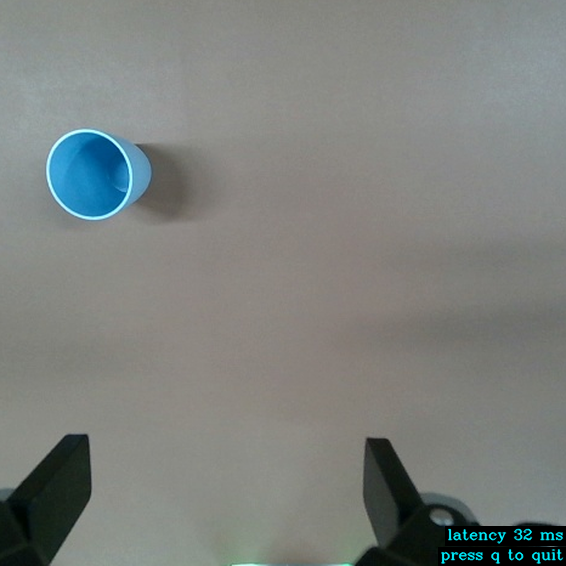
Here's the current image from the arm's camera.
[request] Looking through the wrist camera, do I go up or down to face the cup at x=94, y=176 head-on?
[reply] up
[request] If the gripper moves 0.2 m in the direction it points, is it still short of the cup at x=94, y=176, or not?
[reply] yes
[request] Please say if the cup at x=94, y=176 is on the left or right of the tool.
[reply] left
